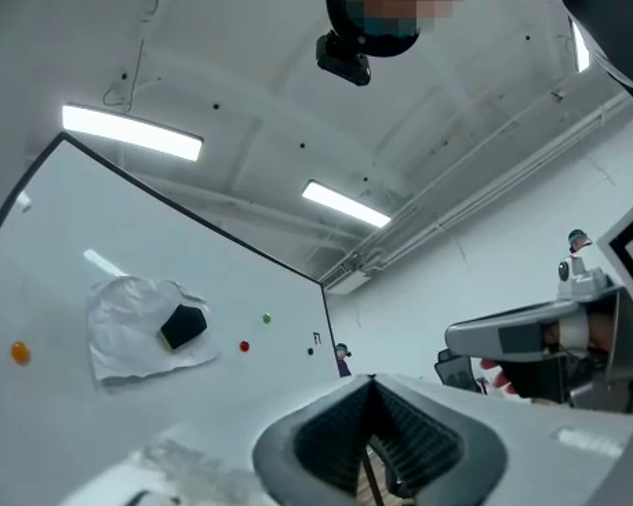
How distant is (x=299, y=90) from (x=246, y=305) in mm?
2338

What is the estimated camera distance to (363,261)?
3.767 m

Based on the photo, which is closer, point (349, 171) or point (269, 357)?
point (269, 357)

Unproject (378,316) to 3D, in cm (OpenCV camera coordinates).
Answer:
(117.5, 123.9, 377.7)

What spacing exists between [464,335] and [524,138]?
3.922m

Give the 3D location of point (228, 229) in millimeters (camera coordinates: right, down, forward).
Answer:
(-1426, -381, 3367)

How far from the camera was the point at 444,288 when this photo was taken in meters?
2.863

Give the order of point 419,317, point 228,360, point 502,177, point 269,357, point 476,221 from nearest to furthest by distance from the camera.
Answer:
point 228,360 < point 269,357 < point 502,177 < point 476,221 < point 419,317

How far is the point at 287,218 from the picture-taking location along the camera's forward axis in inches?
132.02

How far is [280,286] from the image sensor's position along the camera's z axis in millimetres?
879

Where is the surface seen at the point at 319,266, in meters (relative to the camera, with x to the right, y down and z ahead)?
(0.057, 0.312, 4.722)

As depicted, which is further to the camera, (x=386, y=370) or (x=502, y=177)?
(x=386, y=370)

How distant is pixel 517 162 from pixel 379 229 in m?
2.565

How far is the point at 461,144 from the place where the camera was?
2.587m

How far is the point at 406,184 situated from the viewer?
3.167 m

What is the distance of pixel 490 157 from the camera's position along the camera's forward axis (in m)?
2.330

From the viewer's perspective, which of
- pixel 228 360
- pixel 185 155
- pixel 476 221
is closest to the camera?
pixel 228 360

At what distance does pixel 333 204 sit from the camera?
2.263 metres

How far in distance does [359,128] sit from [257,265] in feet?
7.920

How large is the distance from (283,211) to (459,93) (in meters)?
3.092

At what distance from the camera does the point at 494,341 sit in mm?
101

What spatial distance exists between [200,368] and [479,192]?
3285 millimetres
